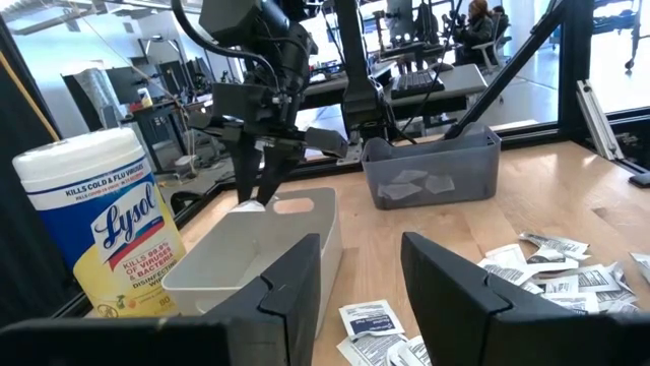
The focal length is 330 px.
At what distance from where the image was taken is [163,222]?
354 millimetres

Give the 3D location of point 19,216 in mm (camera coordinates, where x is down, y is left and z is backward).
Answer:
(144, 1491, -1576)

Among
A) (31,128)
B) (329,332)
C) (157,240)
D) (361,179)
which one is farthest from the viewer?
(31,128)

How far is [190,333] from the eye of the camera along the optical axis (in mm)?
35

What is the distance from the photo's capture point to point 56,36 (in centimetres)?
424.6

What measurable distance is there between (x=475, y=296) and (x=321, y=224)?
0.371m

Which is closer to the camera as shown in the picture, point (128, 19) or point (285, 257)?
point (285, 257)

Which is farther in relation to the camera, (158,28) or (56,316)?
(158,28)

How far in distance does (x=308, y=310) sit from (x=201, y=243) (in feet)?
1.023

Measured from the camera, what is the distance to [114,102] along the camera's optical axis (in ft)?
13.440

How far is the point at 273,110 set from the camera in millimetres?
342

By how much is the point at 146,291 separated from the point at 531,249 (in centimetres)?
40.5

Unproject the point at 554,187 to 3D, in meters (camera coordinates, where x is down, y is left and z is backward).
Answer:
(0.002, -0.314, -0.452)

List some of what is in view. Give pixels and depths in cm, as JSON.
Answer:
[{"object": "yellow-labelled white wipes tub", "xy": [103, 218], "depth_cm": 30.6}, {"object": "white plastic bin", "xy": [239, 255], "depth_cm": 42.2}, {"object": "wooden table", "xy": [569, 193], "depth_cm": 42.9}]

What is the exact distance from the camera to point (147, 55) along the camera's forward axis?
4.560 meters

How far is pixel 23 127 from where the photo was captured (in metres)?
1.498

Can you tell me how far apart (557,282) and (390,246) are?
17.4 cm

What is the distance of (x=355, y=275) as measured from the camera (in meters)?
0.371
